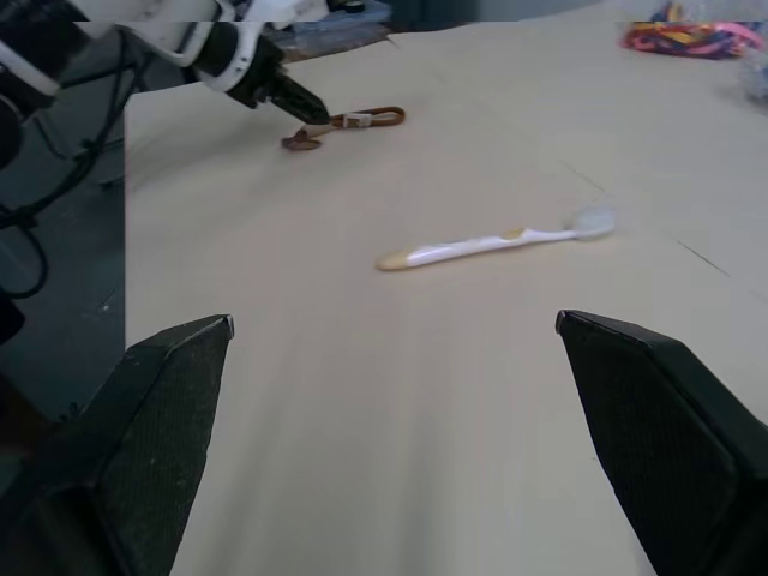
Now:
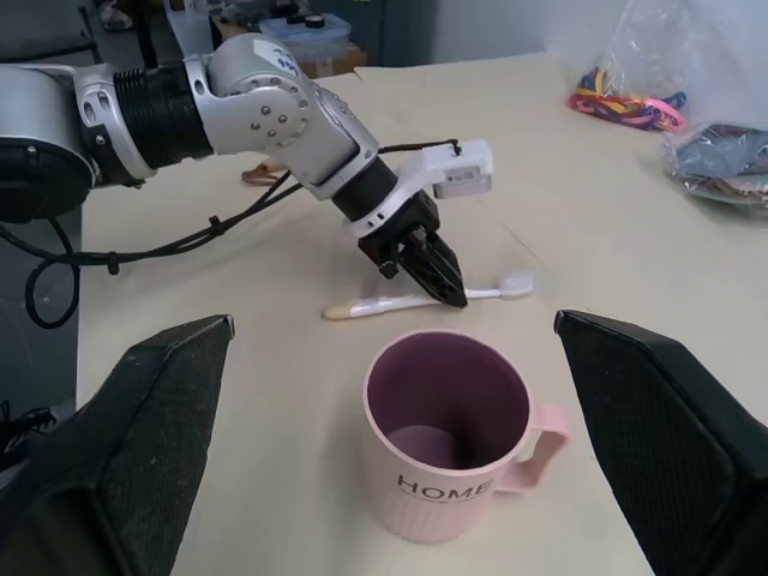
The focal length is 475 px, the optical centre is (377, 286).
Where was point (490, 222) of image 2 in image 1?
[552, 164]
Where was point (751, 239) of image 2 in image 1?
out of view
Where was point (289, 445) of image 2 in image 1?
[352, 403]
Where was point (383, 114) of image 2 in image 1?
[422, 74]
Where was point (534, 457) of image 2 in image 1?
hidden
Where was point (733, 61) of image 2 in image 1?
out of view
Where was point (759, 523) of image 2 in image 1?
on the gripper
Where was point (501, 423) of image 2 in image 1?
hidden
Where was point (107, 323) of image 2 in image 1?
[152, 293]
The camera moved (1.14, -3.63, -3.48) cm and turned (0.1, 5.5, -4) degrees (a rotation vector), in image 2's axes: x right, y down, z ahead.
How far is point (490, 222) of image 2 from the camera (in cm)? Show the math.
In image 1: (552, 164)
Lens distortion: small
With the camera's turn undone = (552, 164) rotated by (-0.1, -5.5, 4) degrees = (510, 179)
Shift in y = 179 - 222 = -43 px
Pixels from centre = 179 - 286 = -107 px
Depth = (focal length * move down - pixels from centre * move ahead) / shift = (475 * (-3.63) - (-107) * (-3.48)) / (-43) = (-1724.25 - 372.36) / (-43) = -2096.61 / (-43) = 48.8 cm
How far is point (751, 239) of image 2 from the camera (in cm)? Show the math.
In image 1: out of view, so can't triangulate
Depth: about 47.9 cm
